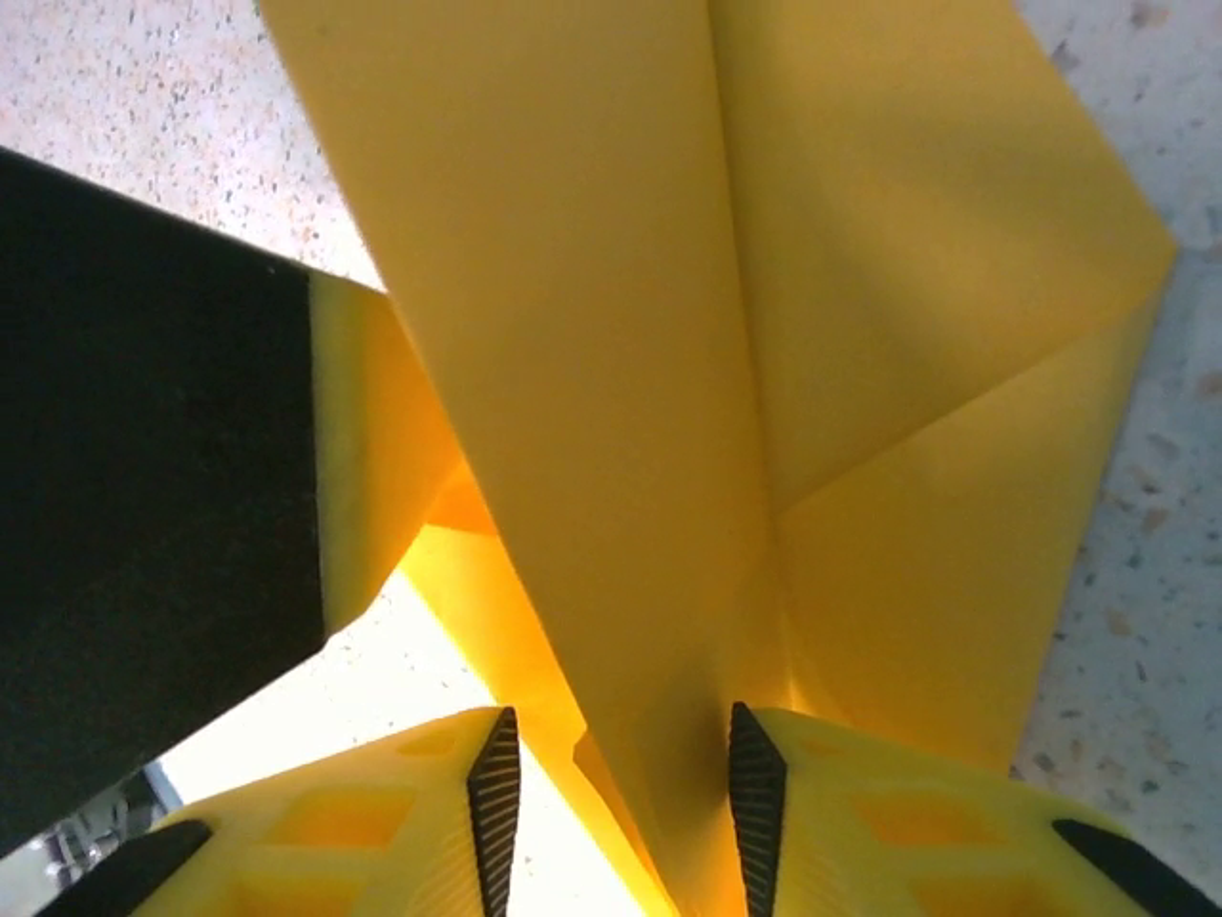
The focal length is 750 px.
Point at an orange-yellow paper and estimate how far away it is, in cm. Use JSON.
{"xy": [774, 287], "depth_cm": 10.0}
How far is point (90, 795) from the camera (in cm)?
6.1
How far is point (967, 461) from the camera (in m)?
0.088
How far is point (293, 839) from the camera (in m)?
0.063
